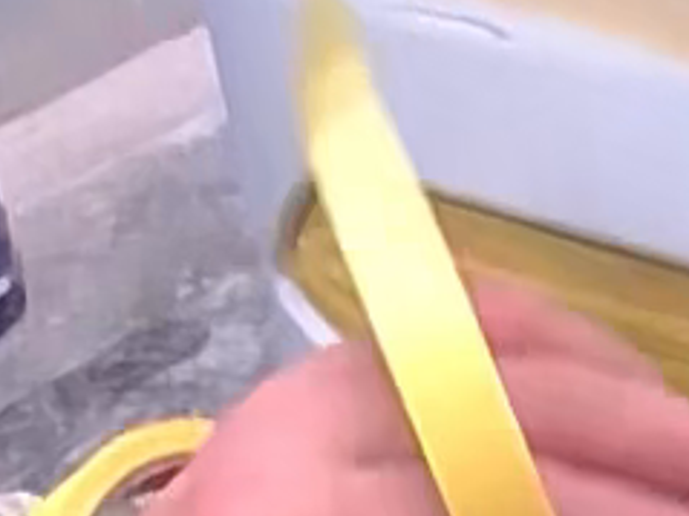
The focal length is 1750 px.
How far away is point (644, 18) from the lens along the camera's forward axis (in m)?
0.320

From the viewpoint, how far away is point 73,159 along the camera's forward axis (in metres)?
2.242

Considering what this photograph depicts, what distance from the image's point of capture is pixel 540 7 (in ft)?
1.145

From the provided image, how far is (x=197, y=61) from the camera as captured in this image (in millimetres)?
2302

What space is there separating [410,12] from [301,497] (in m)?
0.148

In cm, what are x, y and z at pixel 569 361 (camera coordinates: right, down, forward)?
(3.8, 1.8, 29.5)

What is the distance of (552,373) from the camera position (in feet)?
0.960

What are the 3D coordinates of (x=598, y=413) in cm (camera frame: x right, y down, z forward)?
(4.2, 2.6, 28.8)

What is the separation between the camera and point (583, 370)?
29.4cm

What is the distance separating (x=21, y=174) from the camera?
7.301 ft

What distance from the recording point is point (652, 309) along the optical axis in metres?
0.340

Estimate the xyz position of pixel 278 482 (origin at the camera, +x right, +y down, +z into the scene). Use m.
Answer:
(-0.010, 0.036, 0.280)

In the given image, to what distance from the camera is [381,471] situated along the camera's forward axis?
0.912 ft
